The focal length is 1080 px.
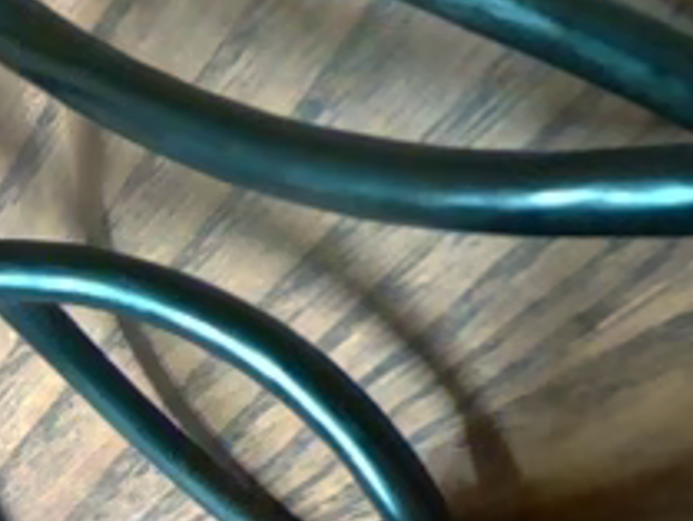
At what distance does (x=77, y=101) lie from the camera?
8.5 cm

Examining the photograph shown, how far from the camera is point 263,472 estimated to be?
0.11m

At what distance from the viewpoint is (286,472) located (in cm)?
10.9

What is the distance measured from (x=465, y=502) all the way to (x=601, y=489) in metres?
0.01

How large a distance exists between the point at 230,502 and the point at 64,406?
2.5cm

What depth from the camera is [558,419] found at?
86 mm

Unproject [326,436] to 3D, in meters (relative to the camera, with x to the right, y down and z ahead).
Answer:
(-0.001, 0.014, 0.091)

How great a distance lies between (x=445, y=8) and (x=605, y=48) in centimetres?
1.1

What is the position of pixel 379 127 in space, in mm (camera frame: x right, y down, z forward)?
(3, -10, 83)

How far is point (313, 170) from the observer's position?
0.244ft

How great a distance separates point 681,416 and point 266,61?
0.139ft

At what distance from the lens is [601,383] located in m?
0.08

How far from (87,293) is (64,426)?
0.118 feet

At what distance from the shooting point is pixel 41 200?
0.11 m

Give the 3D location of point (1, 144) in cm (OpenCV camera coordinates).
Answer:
(-3.3, -1.2, 11.0)

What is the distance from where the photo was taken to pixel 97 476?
0.419 feet

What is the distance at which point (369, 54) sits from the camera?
0.08 meters
